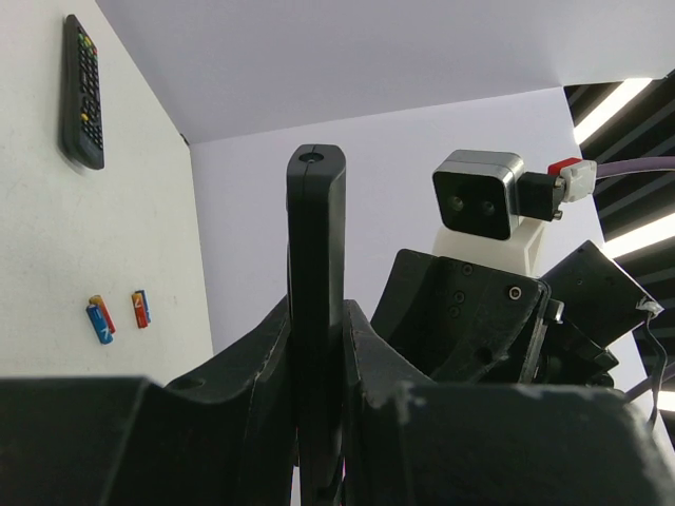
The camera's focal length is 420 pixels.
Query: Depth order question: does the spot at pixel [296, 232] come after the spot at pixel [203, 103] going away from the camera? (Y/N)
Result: N
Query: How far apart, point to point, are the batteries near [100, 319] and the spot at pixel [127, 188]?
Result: 8 in
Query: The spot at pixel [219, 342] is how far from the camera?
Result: 34 in
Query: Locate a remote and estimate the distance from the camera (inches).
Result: [317, 233], 3 in
